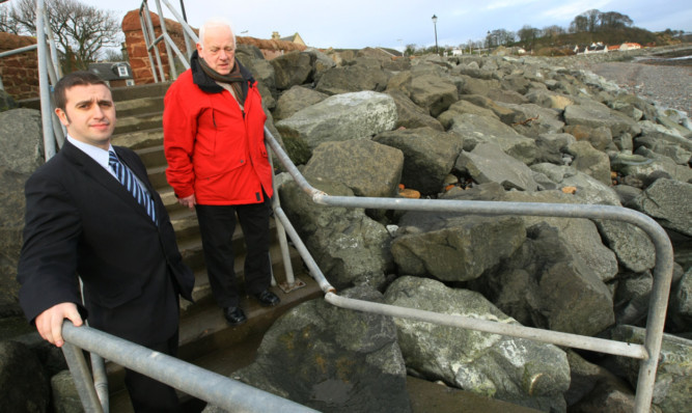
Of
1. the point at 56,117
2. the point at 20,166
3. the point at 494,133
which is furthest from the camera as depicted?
the point at 494,133

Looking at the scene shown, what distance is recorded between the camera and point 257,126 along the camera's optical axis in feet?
7.88

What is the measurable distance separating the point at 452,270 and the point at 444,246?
0.18 metres

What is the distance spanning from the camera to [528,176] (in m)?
5.15

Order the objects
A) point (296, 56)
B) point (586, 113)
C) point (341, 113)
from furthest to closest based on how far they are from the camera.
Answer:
point (586, 113) → point (296, 56) → point (341, 113)

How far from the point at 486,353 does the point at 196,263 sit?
2142 mm

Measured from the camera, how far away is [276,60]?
25.1ft

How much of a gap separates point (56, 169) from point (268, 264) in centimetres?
150

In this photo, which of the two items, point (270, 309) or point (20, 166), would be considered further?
point (20, 166)

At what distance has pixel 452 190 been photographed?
445 centimetres

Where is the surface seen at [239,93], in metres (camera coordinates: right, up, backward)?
(-0.63, 0.67, -2.33)

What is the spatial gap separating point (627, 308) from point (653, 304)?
2.62 meters

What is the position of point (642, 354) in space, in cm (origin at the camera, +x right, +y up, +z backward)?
(103, -51, -136)

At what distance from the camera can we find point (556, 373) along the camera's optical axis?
2287mm

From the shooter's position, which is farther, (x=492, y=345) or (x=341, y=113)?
(x=341, y=113)

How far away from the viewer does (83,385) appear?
3.74 feet

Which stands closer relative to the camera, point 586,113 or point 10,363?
point 10,363

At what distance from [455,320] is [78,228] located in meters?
1.49

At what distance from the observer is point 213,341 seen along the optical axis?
2.50 metres

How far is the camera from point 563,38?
228 feet

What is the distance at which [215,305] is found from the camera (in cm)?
279

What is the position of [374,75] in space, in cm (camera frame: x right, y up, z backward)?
(56, 262, -788)

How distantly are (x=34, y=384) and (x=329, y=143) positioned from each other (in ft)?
9.28
